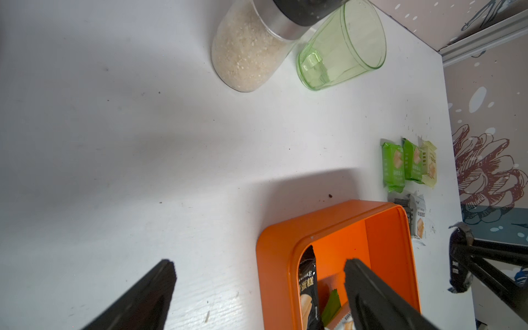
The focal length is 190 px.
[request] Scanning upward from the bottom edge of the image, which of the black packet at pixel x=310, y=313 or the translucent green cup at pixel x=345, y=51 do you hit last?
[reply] the translucent green cup
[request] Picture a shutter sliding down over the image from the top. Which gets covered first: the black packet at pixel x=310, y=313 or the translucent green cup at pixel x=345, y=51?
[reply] the translucent green cup
